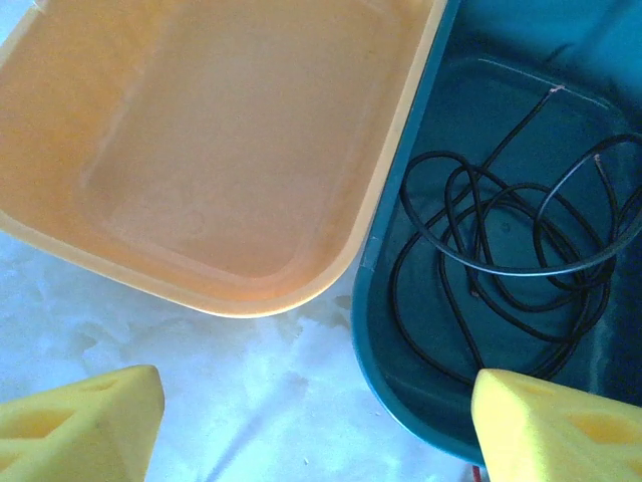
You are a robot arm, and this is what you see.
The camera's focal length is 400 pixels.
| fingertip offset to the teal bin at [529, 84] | 5.4 inches right; 2.1 inches up; 8.1 inches forward. |
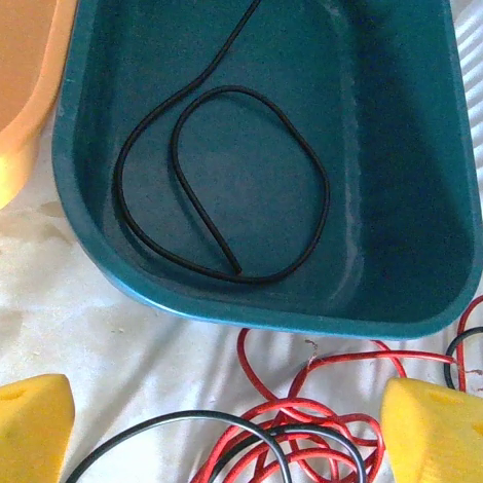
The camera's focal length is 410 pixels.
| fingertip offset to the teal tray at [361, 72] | 3.2 inches right; 2.4 inches up; 7.8 inches forward. |
